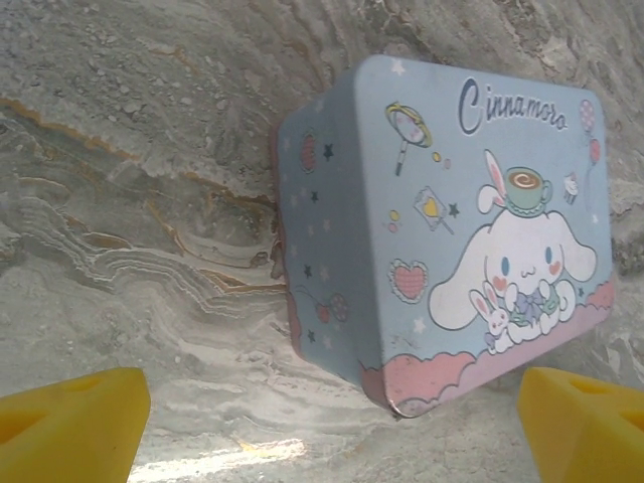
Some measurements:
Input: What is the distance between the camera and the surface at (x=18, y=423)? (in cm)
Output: 7.1 cm, roughly.
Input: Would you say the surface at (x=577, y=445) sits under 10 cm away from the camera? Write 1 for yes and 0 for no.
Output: 1
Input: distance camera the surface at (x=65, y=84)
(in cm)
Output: The camera is 14.9 cm from the surface at (x=65, y=84).
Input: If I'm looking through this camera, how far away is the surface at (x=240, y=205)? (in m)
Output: Roughly 0.186 m from the viewpoint.
